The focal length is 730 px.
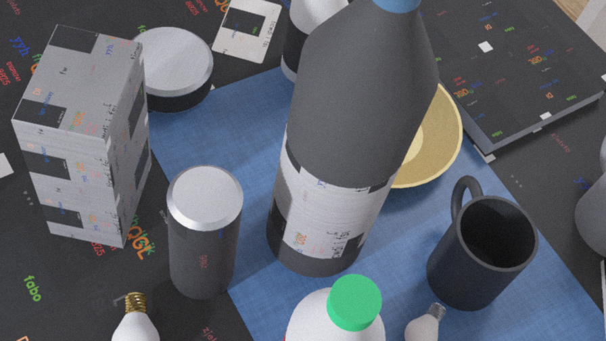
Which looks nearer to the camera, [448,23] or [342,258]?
[342,258]

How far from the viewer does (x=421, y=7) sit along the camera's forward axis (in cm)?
78.3

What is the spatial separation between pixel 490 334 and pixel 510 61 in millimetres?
294

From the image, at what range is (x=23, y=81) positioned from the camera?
693 mm

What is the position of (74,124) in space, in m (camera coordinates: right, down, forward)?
(-0.151, -0.031, 0.480)

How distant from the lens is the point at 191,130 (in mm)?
688

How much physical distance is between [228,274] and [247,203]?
0.090m

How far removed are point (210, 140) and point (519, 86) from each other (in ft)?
1.047

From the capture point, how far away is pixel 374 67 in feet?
1.355

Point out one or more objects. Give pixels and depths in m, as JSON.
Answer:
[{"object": "can", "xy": [203, 229], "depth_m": 0.492}, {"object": "box", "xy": [86, 134], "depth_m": 0.477}, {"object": "bulb", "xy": [136, 321], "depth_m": 0.555}]

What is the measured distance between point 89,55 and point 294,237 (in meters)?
0.208

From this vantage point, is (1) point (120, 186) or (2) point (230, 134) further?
(2) point (230, 134)

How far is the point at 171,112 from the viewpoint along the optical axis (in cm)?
68.9

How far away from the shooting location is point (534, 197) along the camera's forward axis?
0.704 meters

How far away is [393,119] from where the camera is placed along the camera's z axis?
1.416 ft

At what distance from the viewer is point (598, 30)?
1807 millimetres

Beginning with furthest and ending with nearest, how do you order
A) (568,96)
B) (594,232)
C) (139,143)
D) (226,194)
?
1. (568,96)
2. (594,232)
3. (139,143)
4. (226,194)

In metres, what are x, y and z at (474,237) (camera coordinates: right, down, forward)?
(0.153, 0.060, 0.649)
